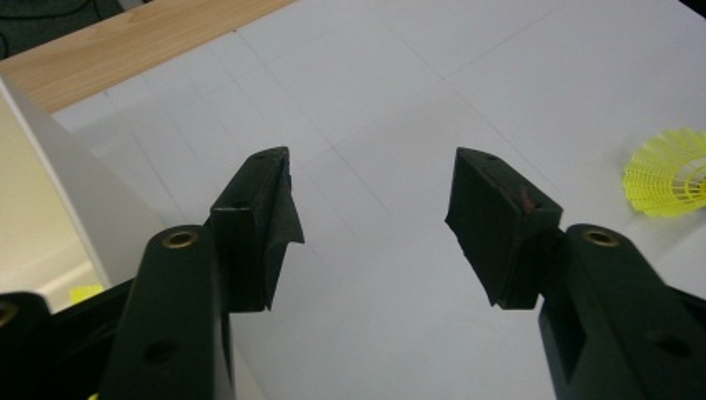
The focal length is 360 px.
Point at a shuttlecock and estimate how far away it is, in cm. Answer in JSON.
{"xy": [671, 174], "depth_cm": 28.0}
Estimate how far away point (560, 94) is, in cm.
32.3
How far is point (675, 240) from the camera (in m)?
0.273
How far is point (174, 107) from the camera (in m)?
0.292
